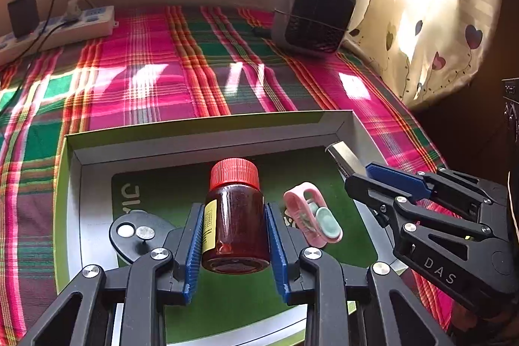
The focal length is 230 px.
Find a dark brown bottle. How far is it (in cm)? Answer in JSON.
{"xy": [234, 232], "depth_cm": 9.4}
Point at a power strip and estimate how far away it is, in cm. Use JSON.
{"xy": [97, 22], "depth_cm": 25.0}
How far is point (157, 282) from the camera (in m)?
0.07
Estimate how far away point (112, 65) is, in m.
0.23
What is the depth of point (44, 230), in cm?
11.4
